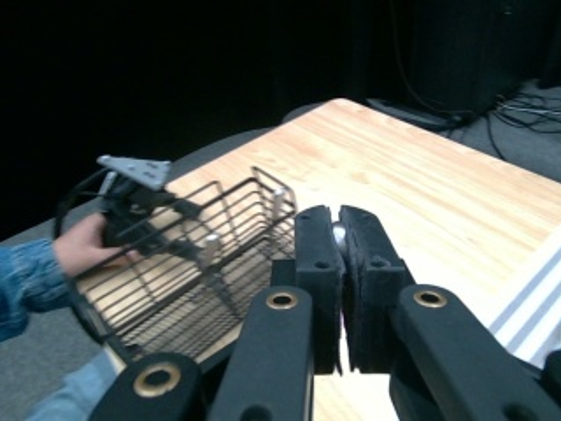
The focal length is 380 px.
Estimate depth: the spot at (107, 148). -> 1516 mm
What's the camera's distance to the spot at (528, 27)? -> 1682 mm
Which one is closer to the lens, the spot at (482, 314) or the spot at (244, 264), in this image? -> The spot at (482, 314)
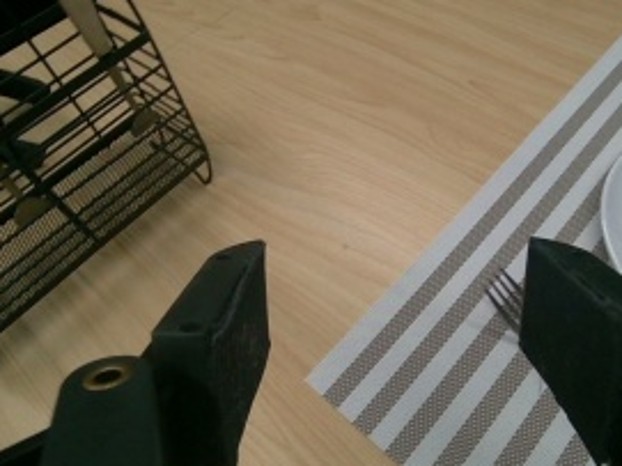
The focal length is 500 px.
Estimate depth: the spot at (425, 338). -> 283 mm
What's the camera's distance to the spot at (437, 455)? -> 246 mm
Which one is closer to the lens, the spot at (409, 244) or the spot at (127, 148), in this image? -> The spot at (409, 244)
